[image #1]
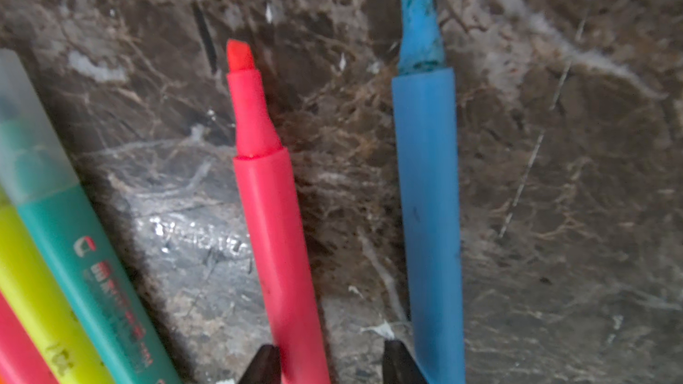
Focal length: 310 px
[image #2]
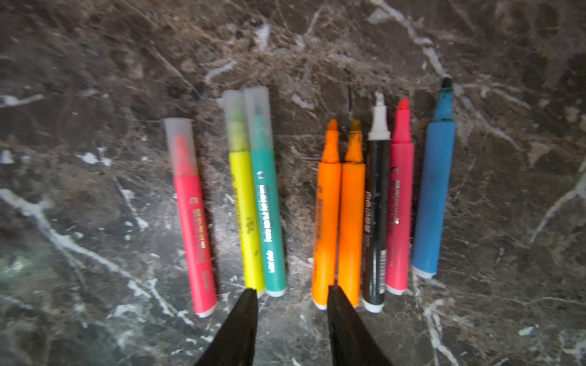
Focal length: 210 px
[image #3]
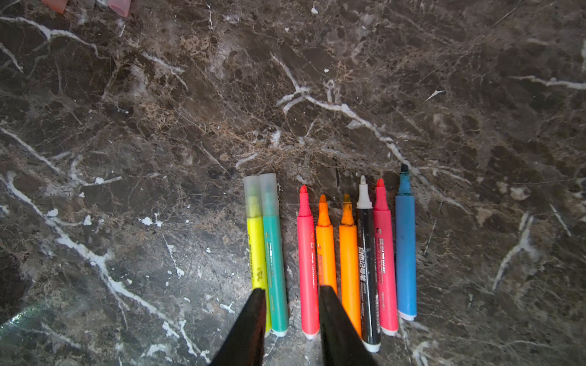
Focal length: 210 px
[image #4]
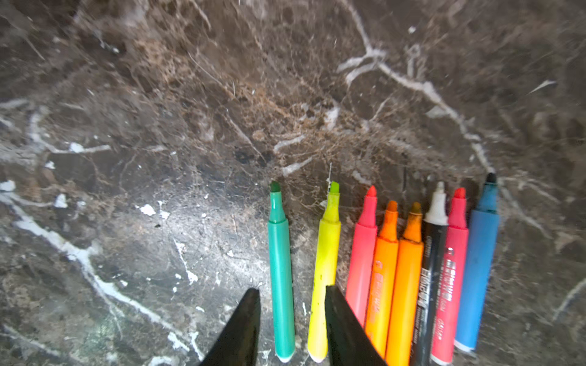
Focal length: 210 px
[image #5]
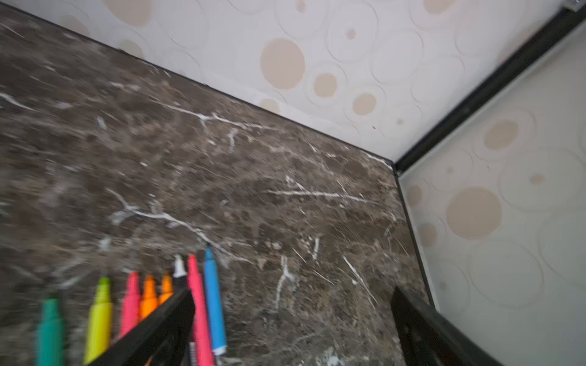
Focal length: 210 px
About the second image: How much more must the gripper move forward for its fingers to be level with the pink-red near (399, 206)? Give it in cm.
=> Approximately 5.1cm.
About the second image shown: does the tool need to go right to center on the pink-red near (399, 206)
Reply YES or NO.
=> YES.
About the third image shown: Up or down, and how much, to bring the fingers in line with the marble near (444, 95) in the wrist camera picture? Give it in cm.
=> Should be 7.0cm up.
